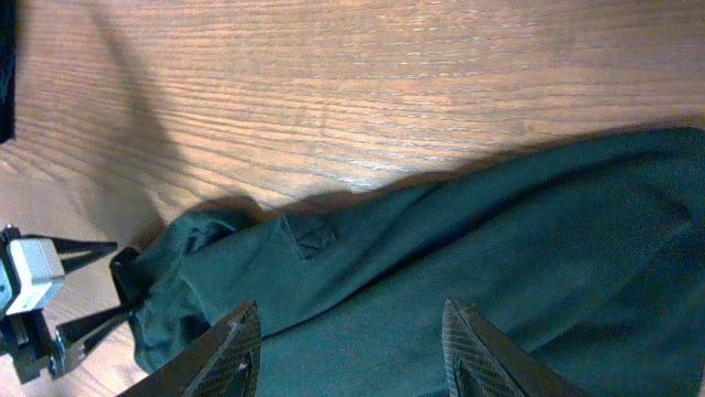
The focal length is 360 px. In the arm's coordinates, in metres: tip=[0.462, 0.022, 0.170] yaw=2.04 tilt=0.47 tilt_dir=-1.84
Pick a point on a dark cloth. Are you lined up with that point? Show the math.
Dark cloth: at (556, 237)
Going straight down, the gripper lands at: (429, 226)
Gap right in the picture ≈ 0.072 m
Gap up in the picture ≈ -0.001 m
Picture right, in the arm's axes = (cos(yaw), sin(yaw)) = (cos(2.04), sin(2.04)) = (-0.452, 0.892)
Picture up, in the arm's axes = (-sin(yaw), cos(yaw)) = (-0.892, -0.452)
Move = gap right · picture right + gap up · picture up = 0.072 · (-0.452, 0.892) + (-0.001) · (-0.892, -0.452) = (-0.032, 0.065) m
New position = tip + move = (0.462, 0.022) + (-0.032, 0.065) = (0.430, 0.087) m
Distance to move = √((-0.032)² + 0.065²) = 0.072 m
Lined up (within 0.02 m)? 0.072 ≥ 0.02, so no
